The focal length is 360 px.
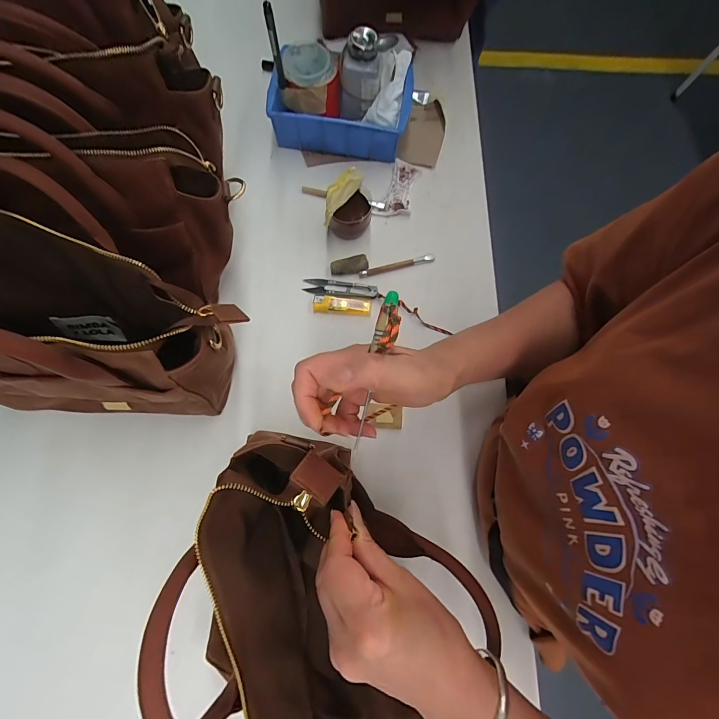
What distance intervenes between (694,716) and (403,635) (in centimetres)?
12.7

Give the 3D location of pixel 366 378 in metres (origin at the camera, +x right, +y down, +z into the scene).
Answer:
(0.005, 0.012, 0.222)

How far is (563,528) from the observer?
0.246 metres

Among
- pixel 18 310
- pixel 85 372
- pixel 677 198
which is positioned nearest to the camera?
pixel 677 198

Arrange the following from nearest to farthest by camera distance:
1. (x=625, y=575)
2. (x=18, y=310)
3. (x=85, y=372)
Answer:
(x=625, y=575), (x=85, y=372), (x=18, y=310)

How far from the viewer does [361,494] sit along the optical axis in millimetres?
320

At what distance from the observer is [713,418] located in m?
0.172

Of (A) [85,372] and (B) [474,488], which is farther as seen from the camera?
(B) [474,488]

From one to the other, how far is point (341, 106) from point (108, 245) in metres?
0.417

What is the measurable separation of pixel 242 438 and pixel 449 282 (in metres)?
0.362

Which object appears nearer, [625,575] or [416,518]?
[625,575]

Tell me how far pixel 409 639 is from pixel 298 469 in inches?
4.90

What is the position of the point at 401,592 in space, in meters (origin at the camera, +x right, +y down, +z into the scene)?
(0.025, 0.143, 0.222)

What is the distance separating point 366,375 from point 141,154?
0.977ft

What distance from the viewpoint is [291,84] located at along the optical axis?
0.507 m

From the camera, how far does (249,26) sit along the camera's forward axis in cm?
75.1

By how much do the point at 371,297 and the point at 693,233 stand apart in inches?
13.27

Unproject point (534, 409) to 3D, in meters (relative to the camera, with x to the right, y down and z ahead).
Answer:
(0.133, 0.038, 0.274)

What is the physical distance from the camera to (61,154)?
0.977 feet

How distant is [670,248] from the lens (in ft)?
0.745

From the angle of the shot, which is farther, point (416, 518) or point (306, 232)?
point (306, 232)

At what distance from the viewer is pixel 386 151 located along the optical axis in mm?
544

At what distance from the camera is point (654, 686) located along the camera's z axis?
0.170 meters
